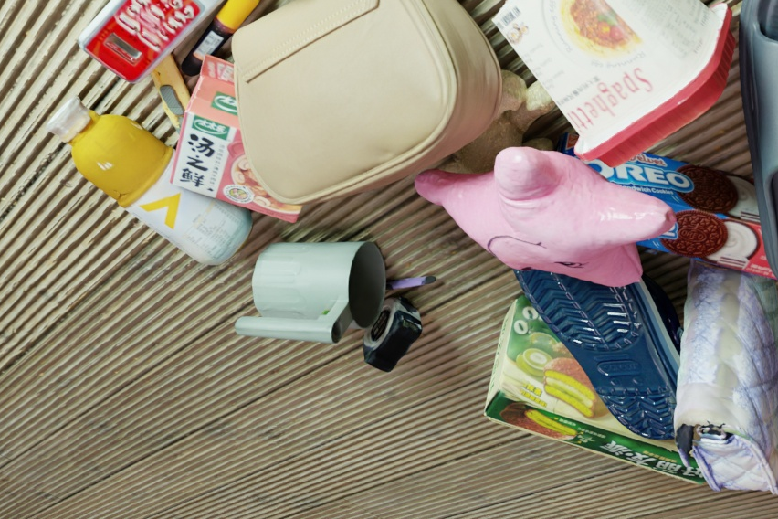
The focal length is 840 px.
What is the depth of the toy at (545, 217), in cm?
59.3
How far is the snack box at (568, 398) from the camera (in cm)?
83.7
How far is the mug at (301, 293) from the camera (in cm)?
79.5
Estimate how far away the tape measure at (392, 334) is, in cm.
86.7
